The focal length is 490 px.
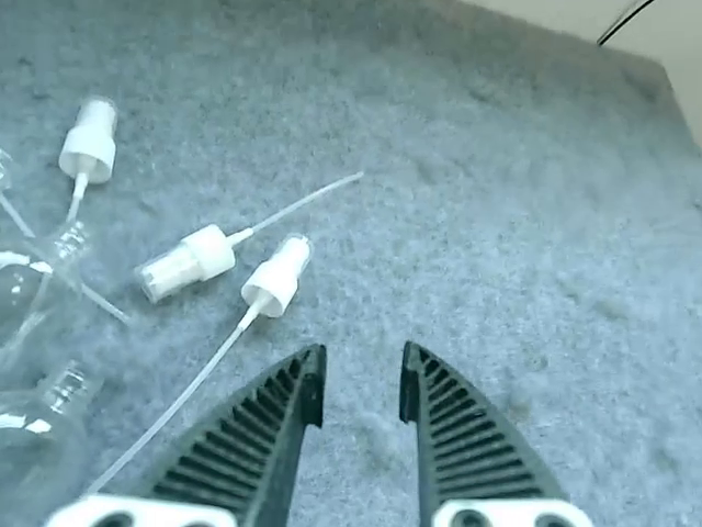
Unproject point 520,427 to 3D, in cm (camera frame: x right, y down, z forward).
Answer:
(8.1, 8.4, 25.5)

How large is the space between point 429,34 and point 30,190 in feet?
1.064

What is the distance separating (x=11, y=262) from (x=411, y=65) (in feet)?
0.992

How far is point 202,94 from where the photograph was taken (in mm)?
304

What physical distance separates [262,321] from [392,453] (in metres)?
0.087

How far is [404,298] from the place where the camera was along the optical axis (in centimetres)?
27.4

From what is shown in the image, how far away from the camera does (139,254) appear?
239mm

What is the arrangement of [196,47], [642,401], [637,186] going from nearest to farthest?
[642,401]
[196,47]
[637,186]

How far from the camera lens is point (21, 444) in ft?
0.611

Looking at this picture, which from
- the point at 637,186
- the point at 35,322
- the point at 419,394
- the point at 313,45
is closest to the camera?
the point at 419,394

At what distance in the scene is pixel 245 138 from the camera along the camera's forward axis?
0.298 m

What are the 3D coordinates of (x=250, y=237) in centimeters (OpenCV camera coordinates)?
(-6.0, -1.4, 26.3)

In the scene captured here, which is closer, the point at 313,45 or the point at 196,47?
the point at 196,47

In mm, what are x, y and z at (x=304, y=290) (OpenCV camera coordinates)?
(-31, 13, 257)

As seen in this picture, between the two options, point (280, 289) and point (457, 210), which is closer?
point (280, 289)

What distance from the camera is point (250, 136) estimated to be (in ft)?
0.984

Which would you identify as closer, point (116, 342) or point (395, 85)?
point (116, 342)

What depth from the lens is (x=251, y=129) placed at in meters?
0.303

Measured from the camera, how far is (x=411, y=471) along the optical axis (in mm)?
227

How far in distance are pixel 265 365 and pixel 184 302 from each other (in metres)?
0.049

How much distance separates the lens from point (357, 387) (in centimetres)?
23.9

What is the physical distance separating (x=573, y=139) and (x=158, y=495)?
1.349ft

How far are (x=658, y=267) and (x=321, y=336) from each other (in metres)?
0.259
